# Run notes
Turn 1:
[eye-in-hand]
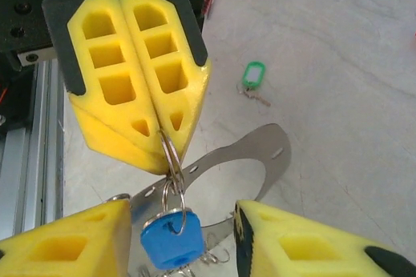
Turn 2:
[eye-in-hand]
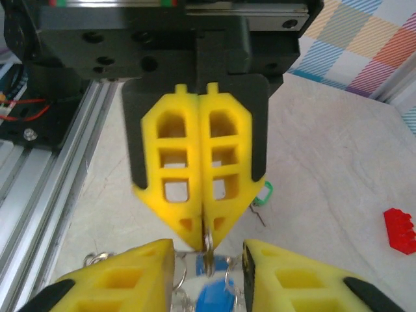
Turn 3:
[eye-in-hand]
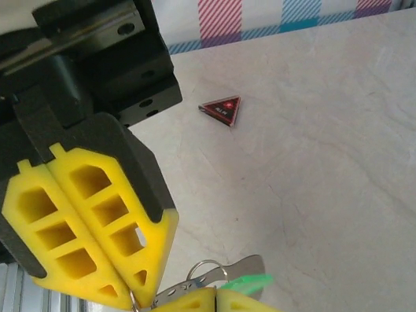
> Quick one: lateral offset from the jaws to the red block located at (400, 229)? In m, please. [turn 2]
0.296 m right.
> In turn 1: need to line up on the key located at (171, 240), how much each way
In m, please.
0.003 m left, 0.012 m down.
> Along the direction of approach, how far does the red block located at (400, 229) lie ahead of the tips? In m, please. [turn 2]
About 0.232 m.
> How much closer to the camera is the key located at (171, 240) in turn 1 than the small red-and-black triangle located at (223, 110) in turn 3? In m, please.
0.362 m.
